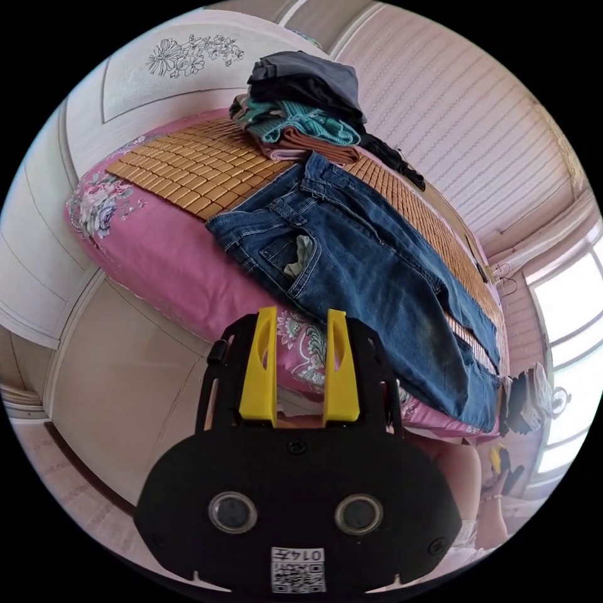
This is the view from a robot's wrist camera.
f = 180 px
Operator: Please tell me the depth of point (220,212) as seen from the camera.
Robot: 9.4in.
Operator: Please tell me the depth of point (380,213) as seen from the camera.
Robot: 13.9in.
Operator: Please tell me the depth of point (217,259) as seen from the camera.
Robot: 8.6in.
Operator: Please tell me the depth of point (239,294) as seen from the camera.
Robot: 8.6in.
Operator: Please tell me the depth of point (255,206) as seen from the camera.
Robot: 10.1in.
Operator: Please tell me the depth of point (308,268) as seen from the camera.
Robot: 8.9in.
